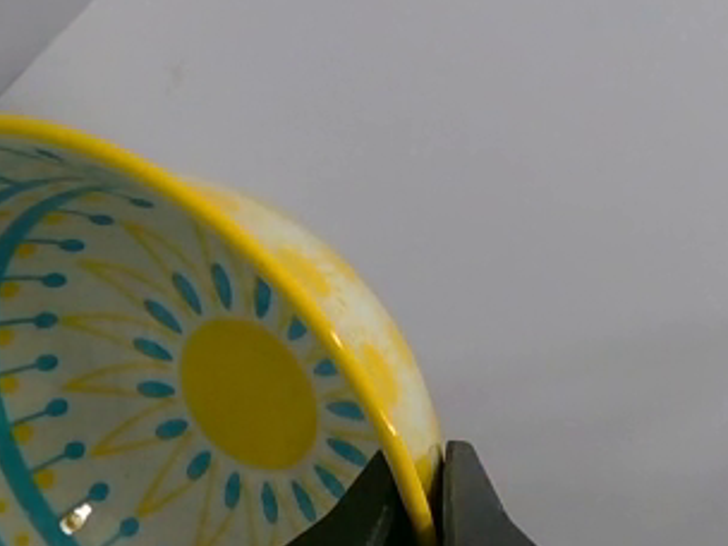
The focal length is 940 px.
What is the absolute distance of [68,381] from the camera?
0.194 m

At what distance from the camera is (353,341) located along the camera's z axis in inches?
4.88

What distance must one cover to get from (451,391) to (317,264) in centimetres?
44.3

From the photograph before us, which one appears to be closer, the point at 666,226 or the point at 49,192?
the point at 49,192

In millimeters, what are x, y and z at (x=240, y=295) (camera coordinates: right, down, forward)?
(-22, 4, 174)

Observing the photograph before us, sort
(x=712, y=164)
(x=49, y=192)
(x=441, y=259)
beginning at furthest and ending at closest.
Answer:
(x=441, y=259)
(x=712, y=164)
(x=49, y=192)

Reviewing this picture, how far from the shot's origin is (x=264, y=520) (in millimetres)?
187

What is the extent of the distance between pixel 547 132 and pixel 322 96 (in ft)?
0.429

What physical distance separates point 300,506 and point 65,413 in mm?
52

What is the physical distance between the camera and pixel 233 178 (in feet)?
1.899

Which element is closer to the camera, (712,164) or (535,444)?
(712,164)

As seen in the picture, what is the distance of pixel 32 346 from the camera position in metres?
0.190

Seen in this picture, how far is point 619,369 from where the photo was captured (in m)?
0.540

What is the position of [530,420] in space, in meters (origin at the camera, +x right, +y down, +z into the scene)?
(0.102, 0.090, 0.561)

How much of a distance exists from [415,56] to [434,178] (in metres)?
0.068

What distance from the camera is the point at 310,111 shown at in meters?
0.556

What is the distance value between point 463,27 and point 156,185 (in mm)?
424

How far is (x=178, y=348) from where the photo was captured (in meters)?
0.189

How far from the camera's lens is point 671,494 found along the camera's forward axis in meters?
0.548

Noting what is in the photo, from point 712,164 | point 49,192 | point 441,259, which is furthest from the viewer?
point 441,259

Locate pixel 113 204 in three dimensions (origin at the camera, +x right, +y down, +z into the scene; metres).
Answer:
(-0.042, -0.011, 0.165)

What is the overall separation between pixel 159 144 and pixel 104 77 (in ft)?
0.163

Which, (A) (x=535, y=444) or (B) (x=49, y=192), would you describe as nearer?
(B) (x=49, y=192)
